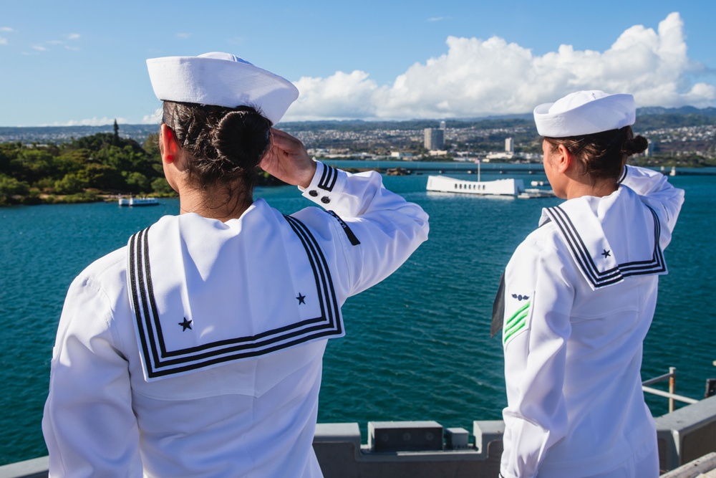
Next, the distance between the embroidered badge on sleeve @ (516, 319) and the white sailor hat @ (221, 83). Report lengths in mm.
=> roughly 811 millimeters
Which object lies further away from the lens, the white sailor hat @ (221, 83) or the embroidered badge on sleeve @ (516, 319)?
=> the embroidered badge on sleeve
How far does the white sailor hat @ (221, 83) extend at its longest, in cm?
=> roughly 25.6 centimeters
